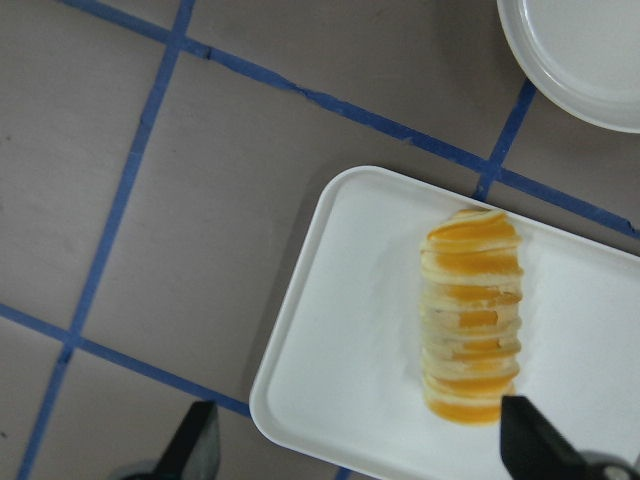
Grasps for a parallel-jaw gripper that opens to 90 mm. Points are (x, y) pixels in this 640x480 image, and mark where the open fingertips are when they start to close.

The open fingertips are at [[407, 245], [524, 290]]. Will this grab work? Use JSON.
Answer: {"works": true}

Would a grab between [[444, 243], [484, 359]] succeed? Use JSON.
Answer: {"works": false, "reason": "too_narrow"}

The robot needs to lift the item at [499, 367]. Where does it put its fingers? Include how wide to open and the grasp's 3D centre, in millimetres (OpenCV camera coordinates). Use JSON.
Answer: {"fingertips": [[403, 313], [527, 309]], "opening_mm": 86, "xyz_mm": [100, 50, 327]}

